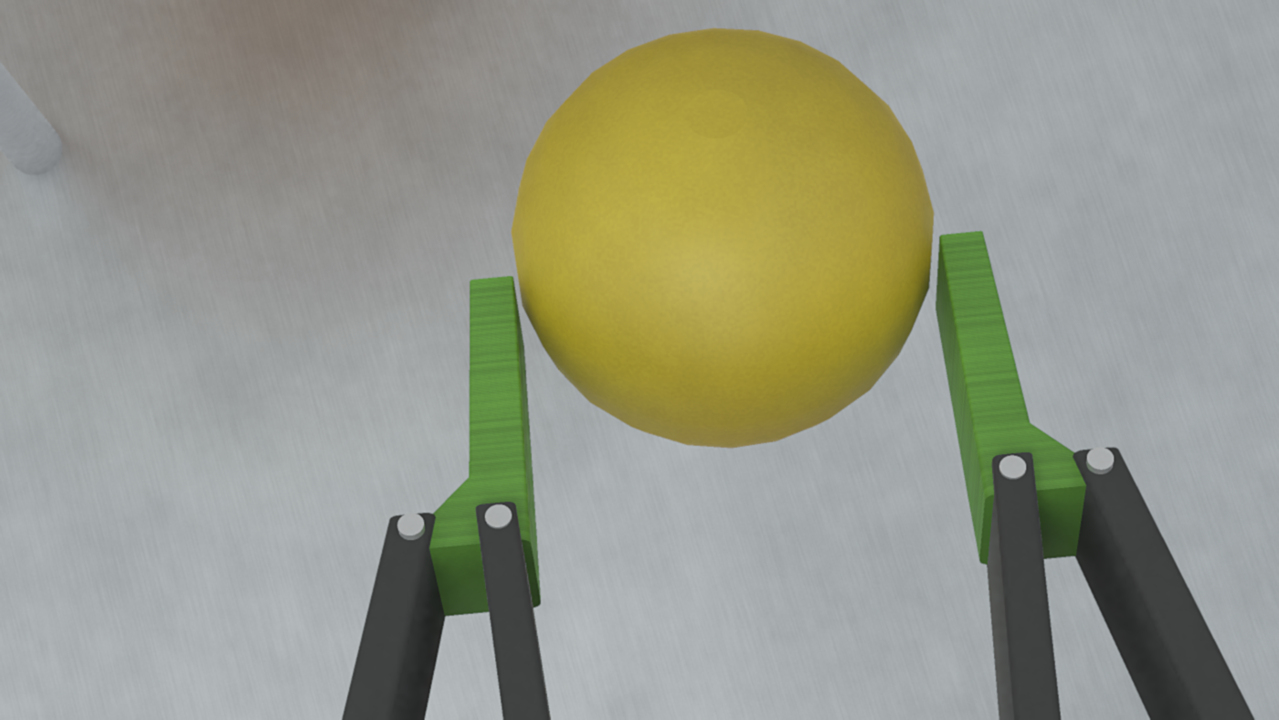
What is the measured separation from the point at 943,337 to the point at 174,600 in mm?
935

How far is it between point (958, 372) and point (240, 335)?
0.964m

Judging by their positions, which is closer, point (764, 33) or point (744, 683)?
point (764, 33)

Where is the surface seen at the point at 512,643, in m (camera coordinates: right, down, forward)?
(-0.021, 0.047, 0.459)

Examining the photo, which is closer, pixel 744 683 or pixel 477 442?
pixel 477 442

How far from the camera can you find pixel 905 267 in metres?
0.495

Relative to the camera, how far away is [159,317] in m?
1.427

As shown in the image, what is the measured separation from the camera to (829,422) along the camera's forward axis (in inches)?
55.36

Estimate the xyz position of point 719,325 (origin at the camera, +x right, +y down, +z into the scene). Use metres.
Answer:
(0.014, -0.006, 0.482)

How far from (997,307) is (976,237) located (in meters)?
0.016

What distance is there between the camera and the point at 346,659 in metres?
1.387

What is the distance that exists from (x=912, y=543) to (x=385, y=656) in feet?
3.115

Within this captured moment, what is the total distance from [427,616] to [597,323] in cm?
6.0

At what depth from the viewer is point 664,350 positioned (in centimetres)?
48.6

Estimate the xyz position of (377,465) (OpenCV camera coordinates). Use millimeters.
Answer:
(-133, 54, 1408)

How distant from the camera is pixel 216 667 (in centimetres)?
138.8

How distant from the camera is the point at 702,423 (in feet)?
1.635

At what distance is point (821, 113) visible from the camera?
1.609 feet

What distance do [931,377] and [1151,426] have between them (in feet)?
0.372

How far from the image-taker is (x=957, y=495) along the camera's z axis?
1.397m

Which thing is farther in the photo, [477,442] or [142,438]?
[142,438]
